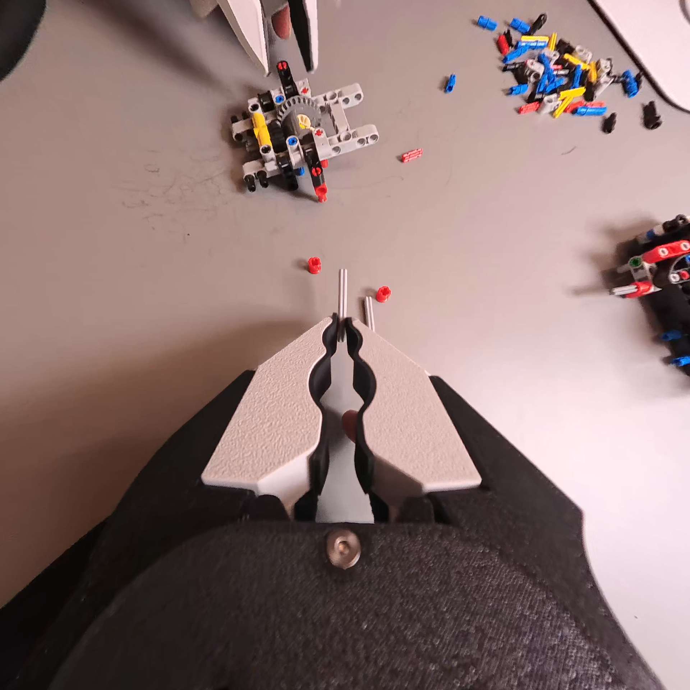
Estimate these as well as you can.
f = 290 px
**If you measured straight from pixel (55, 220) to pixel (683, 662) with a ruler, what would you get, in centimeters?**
roughly 41.2 centimeters

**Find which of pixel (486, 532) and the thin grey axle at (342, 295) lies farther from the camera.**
The thin grey axle at (342, 295) sits farther back.

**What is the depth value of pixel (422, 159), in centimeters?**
Close to 20.4 centimeters.

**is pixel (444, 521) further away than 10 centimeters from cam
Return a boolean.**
false

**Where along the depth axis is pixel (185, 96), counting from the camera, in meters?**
Around 0.201 meters.

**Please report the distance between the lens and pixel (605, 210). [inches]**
About 8.1 inches.

